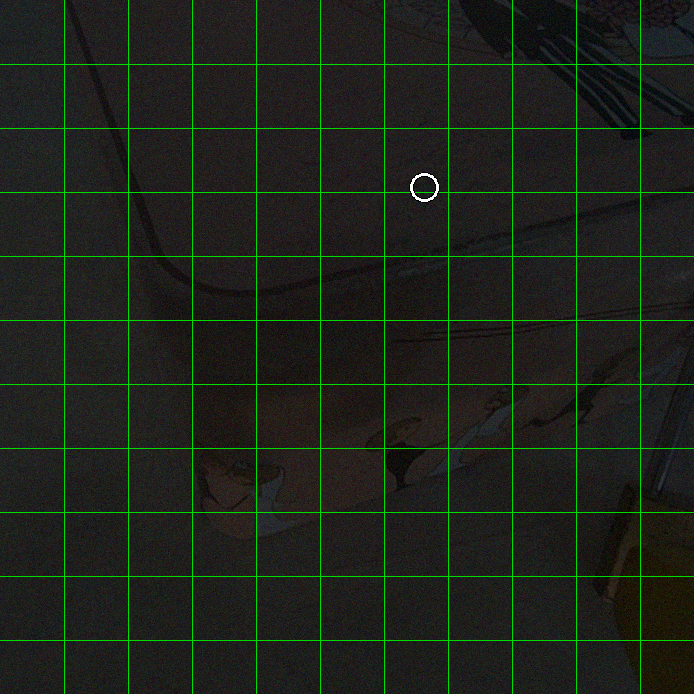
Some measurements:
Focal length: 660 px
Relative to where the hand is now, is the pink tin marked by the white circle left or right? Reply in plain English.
The pink tin marked by the white circle lies to the gripper's right.
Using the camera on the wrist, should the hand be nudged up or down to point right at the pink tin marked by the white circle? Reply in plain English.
To be aimed dead at the pink tin marked by the white circle, I should move in my camera view up.
